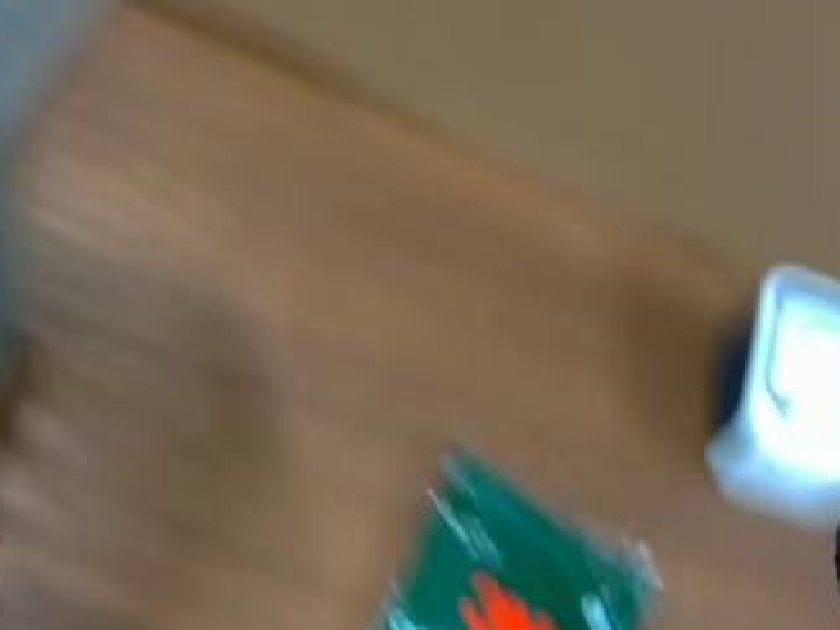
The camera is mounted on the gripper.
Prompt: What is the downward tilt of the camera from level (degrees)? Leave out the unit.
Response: 57

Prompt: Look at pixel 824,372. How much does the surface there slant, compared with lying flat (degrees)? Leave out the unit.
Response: 18

